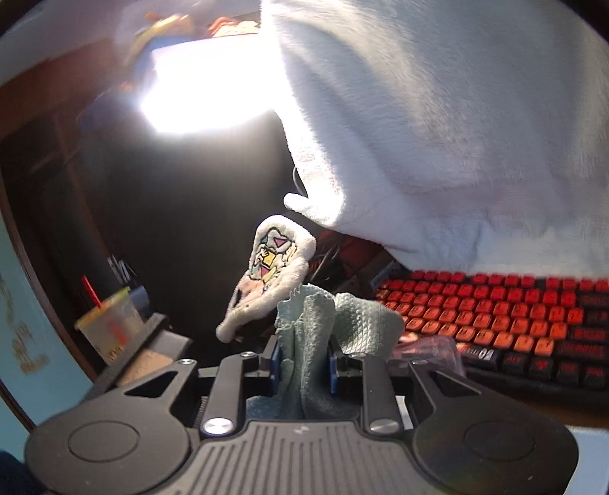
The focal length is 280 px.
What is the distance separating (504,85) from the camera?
153mm

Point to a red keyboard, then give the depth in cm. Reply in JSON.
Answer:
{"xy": [495, 315], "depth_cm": 20.3}

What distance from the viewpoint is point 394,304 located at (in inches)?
11.74

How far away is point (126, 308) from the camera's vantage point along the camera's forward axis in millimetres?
281

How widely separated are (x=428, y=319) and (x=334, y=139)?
0.711 feet

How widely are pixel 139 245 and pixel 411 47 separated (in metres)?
0.407

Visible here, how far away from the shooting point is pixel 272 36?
0.833 feet

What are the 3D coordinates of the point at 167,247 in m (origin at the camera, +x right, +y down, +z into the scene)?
(-0.194, -0.044, 0.375)

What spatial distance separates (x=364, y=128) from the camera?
0.279 m

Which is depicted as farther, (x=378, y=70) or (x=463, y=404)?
(x=378, y=70)

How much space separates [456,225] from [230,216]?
32.0 cm

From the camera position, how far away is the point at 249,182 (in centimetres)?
43.1

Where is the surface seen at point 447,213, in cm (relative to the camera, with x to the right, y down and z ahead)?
(17.0, -7.5, 29.5)

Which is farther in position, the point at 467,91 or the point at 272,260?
the point at 272,260

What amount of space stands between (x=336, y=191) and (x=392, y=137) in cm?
9.0

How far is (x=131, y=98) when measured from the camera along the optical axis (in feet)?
1.045

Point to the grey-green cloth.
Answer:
(324, 334)

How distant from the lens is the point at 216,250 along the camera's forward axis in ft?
1.355

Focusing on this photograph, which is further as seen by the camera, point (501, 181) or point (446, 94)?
point (501, 181)
